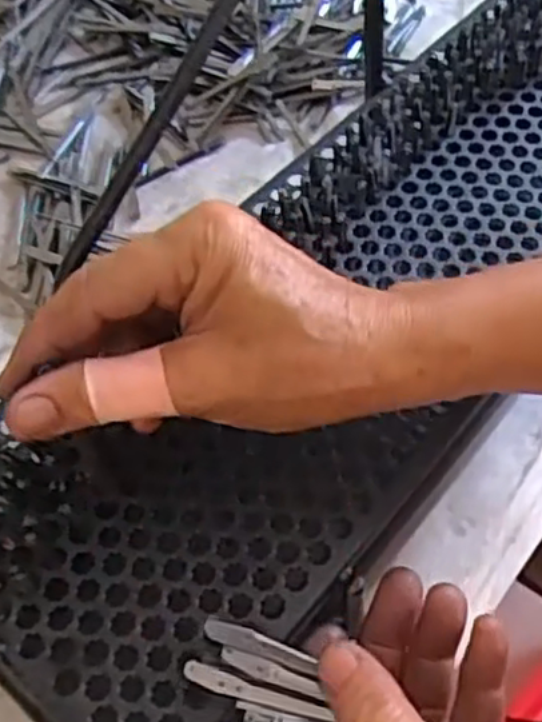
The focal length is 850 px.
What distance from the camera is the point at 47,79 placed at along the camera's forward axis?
0.547 metres

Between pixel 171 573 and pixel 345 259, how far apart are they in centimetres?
14.8

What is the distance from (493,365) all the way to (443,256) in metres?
0.100

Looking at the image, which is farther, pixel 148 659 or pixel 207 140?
pixel 207 140

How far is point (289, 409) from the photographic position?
0.876ft

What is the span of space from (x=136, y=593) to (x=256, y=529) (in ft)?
0.147

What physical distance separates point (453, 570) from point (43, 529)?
0.532 feet

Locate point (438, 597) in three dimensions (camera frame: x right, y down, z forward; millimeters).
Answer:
(54, 75, 274)

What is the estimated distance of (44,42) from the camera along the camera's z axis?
56.7 centimetres

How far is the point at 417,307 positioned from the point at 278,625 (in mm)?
114

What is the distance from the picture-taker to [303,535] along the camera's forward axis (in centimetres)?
30.2

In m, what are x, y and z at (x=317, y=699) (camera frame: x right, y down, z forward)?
(0.015, 0.104, 0.271)

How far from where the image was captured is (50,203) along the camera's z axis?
487 mm

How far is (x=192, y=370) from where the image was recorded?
0.265 meters

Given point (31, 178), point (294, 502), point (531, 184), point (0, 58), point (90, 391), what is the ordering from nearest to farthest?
point (90, 391), point (294, 502), point (531, 184), point (31, 178), point (0, 58)

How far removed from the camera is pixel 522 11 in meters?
0.427

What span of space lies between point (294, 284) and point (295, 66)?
1.007ft

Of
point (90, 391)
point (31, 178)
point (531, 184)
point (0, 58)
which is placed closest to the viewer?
point (90, 391)

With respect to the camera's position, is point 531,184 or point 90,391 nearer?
point 90,391

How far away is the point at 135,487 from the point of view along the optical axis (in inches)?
12.61

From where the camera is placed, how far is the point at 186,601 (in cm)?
29.5

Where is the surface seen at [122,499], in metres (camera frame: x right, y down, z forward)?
(-0.052, 0.049, 0.318)
